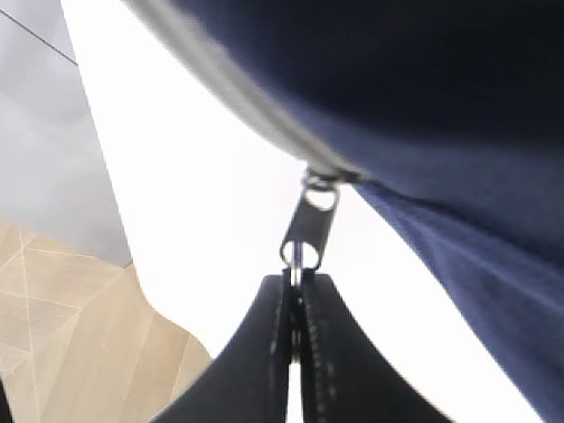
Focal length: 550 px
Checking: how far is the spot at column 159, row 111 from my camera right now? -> approximately 0.346 m
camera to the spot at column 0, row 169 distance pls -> approximately 1.254 m
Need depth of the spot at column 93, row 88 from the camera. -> approximately 0.407 m
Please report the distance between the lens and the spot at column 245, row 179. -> approximately 0.272 m
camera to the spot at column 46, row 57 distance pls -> approximately 1.104 m
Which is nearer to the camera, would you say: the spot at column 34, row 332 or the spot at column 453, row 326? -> the spot at column 453, row 326
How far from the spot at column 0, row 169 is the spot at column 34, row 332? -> approximately 0.680 m
